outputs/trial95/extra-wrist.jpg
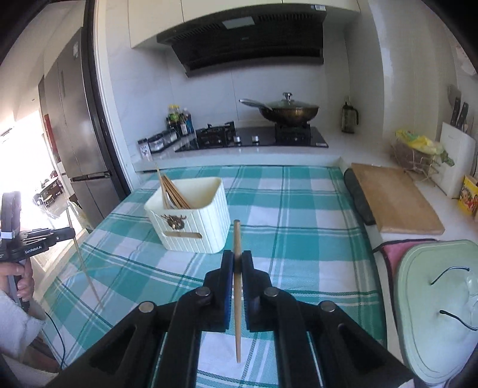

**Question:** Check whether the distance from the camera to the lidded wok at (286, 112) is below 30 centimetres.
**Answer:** no

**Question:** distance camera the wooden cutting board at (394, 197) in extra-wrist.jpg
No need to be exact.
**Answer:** The wooden cutting board at (394, 197) in extra-wrist.jpg sits about 33 centimetres away.

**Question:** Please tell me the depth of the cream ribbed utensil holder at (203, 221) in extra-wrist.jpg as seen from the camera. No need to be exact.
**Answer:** Approximately 34 centimetres.

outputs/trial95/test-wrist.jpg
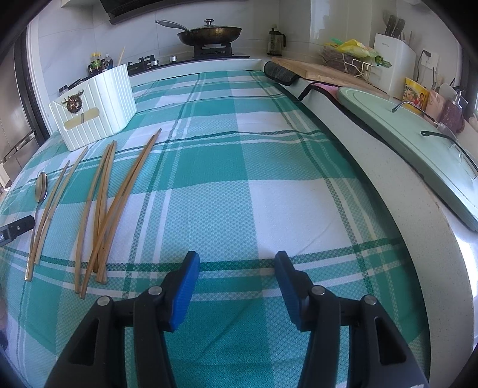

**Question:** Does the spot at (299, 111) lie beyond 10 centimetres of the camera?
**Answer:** yes

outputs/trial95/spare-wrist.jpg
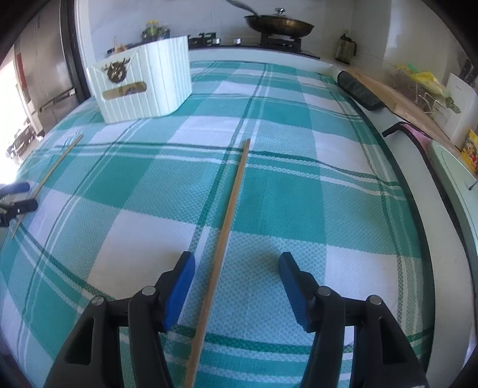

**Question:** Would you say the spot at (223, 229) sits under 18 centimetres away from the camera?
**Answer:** yes

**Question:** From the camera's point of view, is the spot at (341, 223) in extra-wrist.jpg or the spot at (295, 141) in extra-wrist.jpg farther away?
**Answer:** The spot at (295, 141) in extra-wrist.jpg, by depth.

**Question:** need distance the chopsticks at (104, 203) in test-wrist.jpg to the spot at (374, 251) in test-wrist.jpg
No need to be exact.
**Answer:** Estimated: 26 centimetres.

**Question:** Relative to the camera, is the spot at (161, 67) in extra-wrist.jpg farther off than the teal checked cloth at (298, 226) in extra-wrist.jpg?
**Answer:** yes

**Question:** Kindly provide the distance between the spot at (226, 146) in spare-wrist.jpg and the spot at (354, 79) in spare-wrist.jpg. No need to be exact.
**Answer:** Somewhere around 38 centimetres.

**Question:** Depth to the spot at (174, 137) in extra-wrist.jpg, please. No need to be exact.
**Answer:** Its depth is about 110 centimetres.

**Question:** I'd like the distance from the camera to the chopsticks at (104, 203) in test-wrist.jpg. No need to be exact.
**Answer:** I'd say 16 centimetres.

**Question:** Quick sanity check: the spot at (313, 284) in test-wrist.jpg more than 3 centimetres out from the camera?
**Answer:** yes

